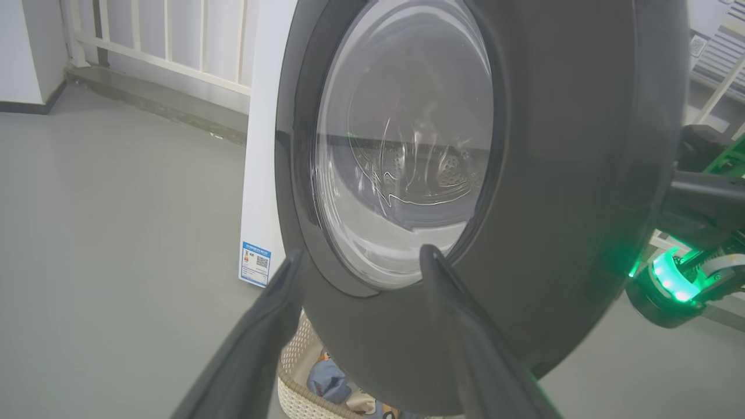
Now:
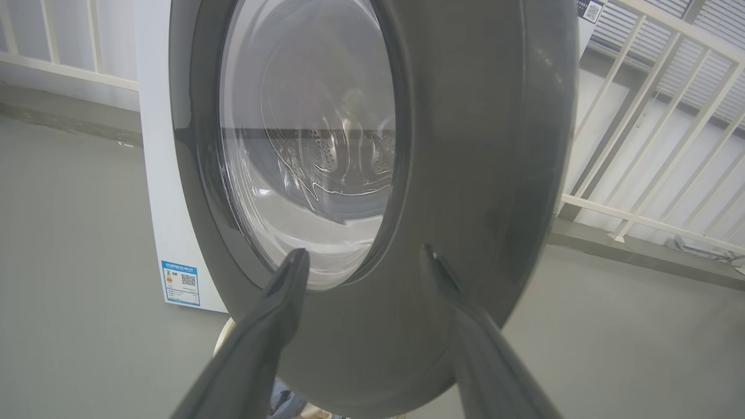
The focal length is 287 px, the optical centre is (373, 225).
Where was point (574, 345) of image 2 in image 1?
[633, 396]
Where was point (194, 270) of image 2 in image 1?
[269, 254]
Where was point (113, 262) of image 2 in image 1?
[199, 237]
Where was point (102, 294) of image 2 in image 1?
[188, 263]
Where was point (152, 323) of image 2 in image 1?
[226, 295]
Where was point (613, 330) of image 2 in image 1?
[681, 387]
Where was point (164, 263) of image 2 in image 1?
[244, 243]
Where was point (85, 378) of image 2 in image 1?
[169, 333]
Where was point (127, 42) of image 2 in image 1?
[228, 47]
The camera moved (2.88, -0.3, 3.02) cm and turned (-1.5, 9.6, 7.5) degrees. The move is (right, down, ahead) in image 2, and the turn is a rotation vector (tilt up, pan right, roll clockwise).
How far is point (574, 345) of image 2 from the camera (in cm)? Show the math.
Match in image 1: (633, 396)
Lens distortion: too large to triangulate
Depth ≈ 85.6 cm
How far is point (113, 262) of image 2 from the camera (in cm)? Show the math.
Match in image 1: (199, 237)
Lens distortion: too large to triangulate
Depth ≈ 66.9 cm
